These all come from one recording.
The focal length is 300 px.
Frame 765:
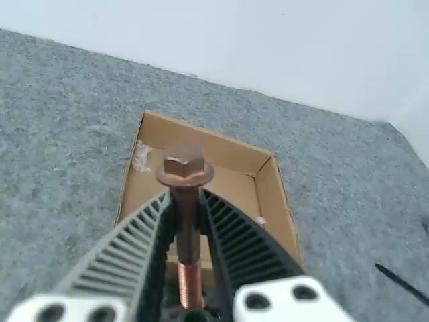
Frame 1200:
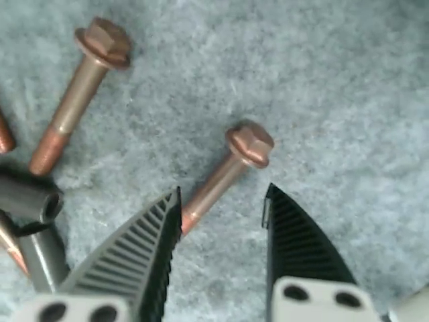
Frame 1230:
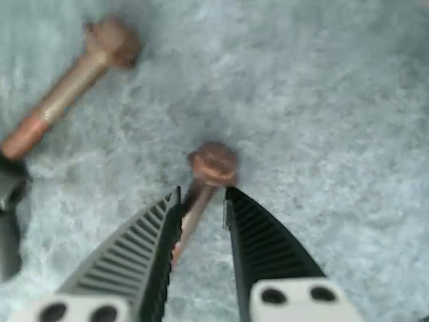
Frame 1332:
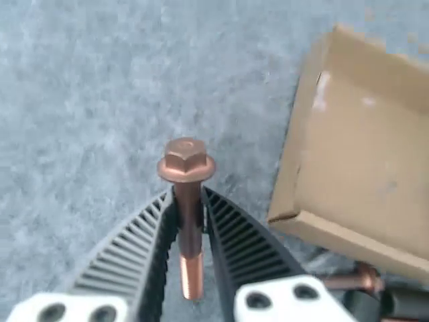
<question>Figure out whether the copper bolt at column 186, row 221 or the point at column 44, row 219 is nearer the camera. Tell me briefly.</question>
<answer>Should be the copper bolt at column 186, row 221.</answer>
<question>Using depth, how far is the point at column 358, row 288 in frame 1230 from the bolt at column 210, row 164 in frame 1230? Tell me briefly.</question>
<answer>roughly 9.4 centimetres</answer>
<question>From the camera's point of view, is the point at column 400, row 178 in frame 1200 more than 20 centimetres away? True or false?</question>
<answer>false</answer>
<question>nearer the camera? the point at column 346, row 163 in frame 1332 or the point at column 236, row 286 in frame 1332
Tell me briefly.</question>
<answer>Pretty sure it's the point at column 236, row 286 in frame 1332.</answer>
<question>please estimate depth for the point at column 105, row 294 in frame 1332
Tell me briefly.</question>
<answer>Roughly 7.7 centimetres from the viewpoint.</answer>
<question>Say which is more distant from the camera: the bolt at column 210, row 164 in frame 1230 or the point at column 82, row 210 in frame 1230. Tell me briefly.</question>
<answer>That would be the point at column 82, row 210 in frame 1230.</answer>
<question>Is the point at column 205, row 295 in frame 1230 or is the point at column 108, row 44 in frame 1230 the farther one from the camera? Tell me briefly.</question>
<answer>The point at column 205, row 295 in frame 1230, by depth.</answer>
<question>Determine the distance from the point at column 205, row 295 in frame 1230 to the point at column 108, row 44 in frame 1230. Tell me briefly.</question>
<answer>Straight line: 11.8 centimetres.</answer>
